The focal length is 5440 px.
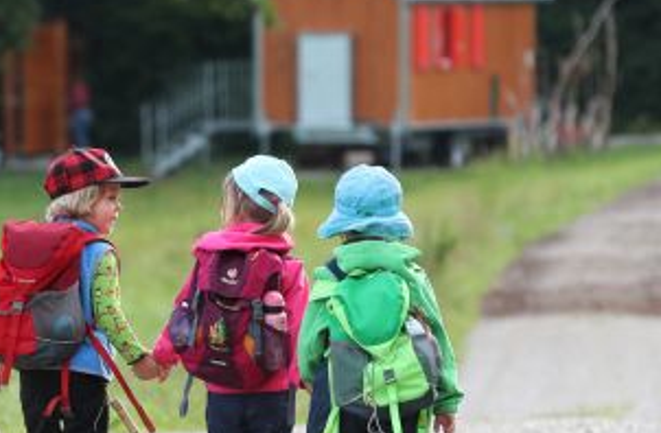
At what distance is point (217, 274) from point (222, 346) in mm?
242

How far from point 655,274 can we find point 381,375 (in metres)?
34.9

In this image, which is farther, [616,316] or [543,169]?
[543,169]

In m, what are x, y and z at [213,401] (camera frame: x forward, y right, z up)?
(18.46, -0.40, -0.63)

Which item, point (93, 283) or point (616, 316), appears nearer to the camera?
point (93, 283)

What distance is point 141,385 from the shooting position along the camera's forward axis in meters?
35.7

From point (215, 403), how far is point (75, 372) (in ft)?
2.60

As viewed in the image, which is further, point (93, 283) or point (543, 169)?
point (543, 169)

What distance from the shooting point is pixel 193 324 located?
1815cm

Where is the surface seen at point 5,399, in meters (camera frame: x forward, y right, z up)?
(33.54, -2.01, -1.13)

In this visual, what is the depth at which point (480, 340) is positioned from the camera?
44725mm

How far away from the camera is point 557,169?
75.3 meters

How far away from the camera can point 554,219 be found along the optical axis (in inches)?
2420

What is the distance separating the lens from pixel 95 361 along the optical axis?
19.0 metres

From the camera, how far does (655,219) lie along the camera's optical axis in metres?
61.4

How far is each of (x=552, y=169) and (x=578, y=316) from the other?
27917mm

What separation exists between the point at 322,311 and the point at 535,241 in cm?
3994

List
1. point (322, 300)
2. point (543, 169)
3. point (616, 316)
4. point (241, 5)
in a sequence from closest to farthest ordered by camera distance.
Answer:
point (322, 300), point (616, 316), point (241, 5), point (543, 169)

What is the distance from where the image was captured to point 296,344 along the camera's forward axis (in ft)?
60.1

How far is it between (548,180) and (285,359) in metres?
51.9

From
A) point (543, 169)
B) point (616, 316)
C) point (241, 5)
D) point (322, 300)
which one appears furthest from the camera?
point (543, 169)

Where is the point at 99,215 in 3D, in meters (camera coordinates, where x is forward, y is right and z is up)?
(19.03, -0.81, 0.00)

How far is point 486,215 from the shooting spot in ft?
200
